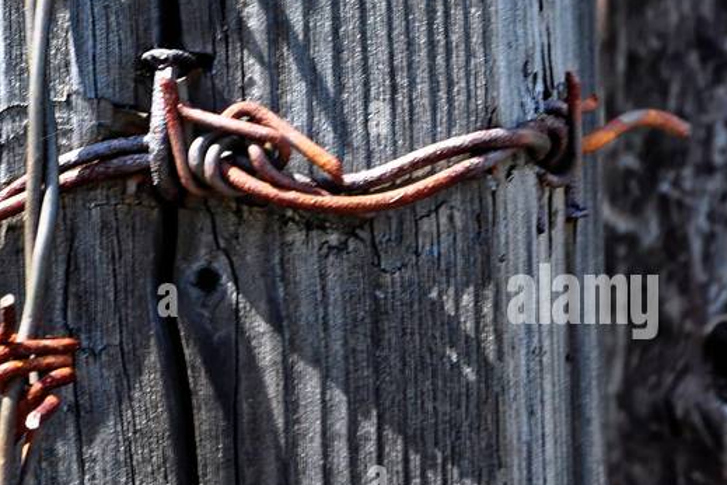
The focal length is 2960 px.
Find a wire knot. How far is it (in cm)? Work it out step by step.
Pixel: (23, 366)
Edge pixels: (6, 296), (35, 435)
Apparent size = √((35 - 6)² + (435 - 296)²) = 142 px
Actual size ≈ 2.6 cm
Depth = focal length × actual size / apparent size = 2960 × 2.6 / 142 = 54.2 cm
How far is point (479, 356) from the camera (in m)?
0.542
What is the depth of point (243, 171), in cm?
53.6
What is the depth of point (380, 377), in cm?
54.4
